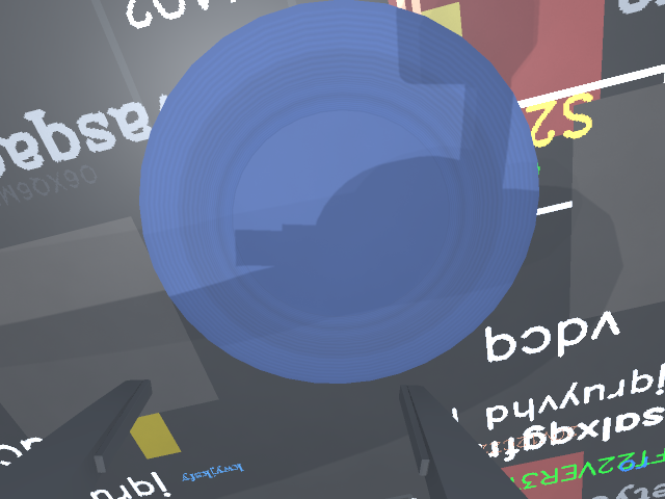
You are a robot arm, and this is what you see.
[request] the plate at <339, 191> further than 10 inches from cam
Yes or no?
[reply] no
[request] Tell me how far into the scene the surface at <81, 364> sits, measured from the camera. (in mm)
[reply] about 253 millimetres
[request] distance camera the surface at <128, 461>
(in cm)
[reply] about 29.1 centimetres
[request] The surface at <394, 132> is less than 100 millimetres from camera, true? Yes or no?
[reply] no
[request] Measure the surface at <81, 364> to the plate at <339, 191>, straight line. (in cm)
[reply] about 20.9 centimetres
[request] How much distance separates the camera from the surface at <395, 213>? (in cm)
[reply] about 21.7 centimetres
